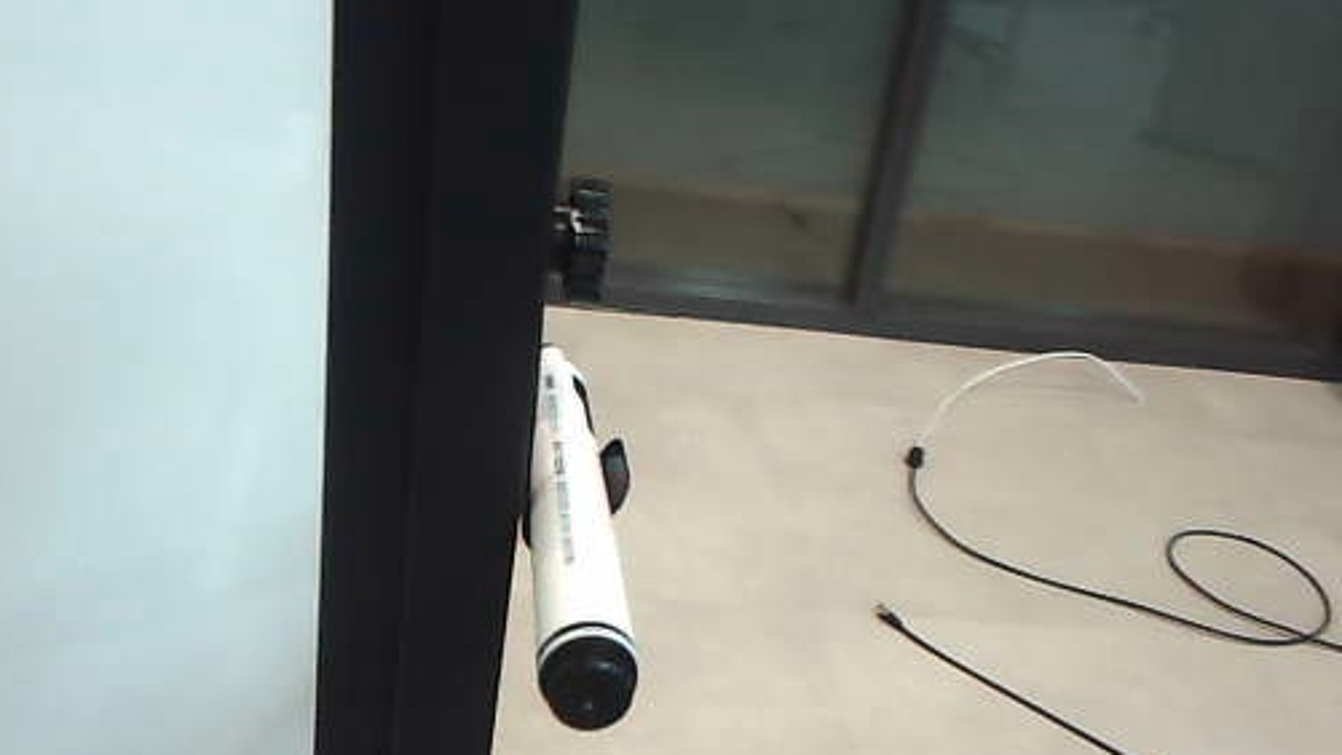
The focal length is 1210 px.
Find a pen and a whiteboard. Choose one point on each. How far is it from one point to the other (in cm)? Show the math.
Pen: pixel (571, 550), depth: about 20.4 cm
Whiteboard: pixel (70, 378), depth: about 21.2 cm
Difference across the image: about 9.2 cm
Depth difference = 21.2 - 20.4 = 0.8 cm
Straight-line distance = sqrt(difference across the image^2 + depth difference^2) = sqrt(9.2^2 + 0.8^2) = 9.2 cm
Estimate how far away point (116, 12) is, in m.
0.18
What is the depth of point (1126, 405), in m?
2.31
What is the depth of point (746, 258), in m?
2.28
